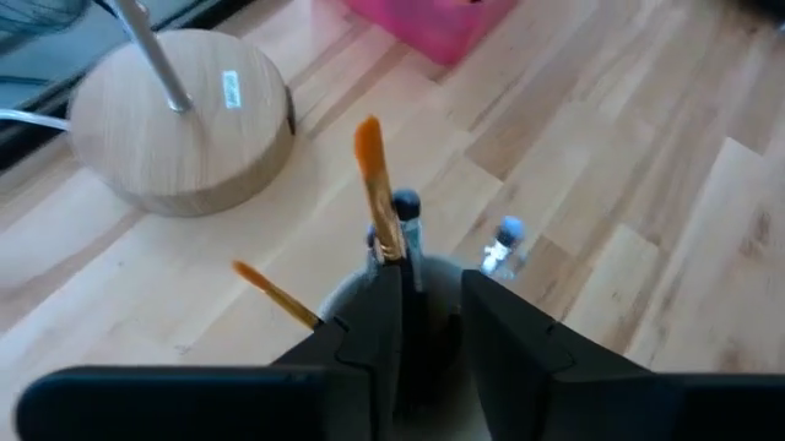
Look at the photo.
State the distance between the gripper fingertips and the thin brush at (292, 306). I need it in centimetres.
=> Around 16.2 centimetres to the thin brush at (292, 306).
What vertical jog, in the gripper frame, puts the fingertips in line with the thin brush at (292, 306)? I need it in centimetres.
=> The gripper should go 7.9 centimetres down.
